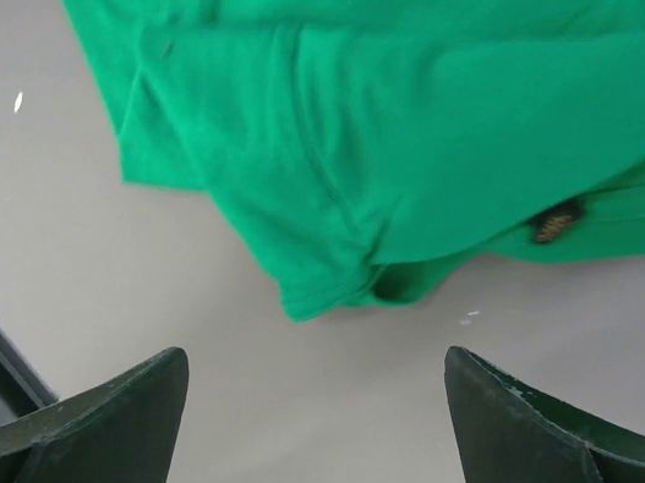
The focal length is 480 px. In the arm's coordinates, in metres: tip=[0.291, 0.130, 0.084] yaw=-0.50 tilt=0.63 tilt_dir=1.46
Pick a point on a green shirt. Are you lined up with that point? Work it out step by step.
Green shirt: pixel (380, 141)
Spot straight below the gripper: (350, 307)
Gap right in the image ≈ 0.013 m
Gap up in the image ≈ 0.065 m
Image right, in the arm's axes = (cos(yaw), sin(yaw)) = (cos(-0.50), sin(-0.50)) = (0.878, -0.479)
Image up, in the arm's axes = (-sin(yaw), cos(yaw)) = (0.479, 0.878)
Move = gap right * image right + gap up * image up = 0.013 * (0.878, -0.479) + 0.065 * (0.479, 0.878) = (0.043, 0.051) m
Goal = tip + move = (0.291, 0.130) + (0.043, 0.051) = (0.334, 0.181) m
Length of the move = sqrt(0.043^2 + 0.051^2) = 0.067 m
Lined up (within 0.02 m)? 0.067 >= 0.02, so no
